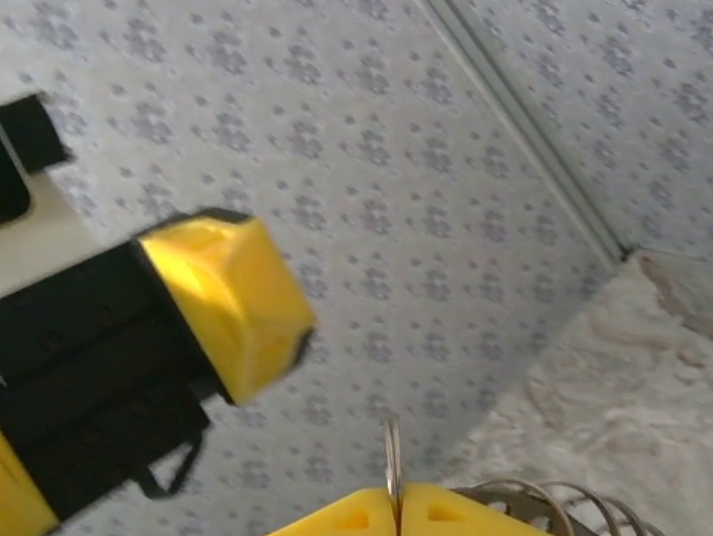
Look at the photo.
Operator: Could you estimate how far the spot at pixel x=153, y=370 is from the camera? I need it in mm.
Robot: 196 mm
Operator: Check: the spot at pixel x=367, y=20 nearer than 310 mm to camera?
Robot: no
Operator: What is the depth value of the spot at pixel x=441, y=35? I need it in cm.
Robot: 75.6 cm
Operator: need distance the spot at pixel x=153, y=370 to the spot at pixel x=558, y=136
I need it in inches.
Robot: 28.0 in
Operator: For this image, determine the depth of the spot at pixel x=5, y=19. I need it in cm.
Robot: 62.4 cm
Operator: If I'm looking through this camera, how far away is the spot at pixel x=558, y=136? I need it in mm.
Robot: 788 mm
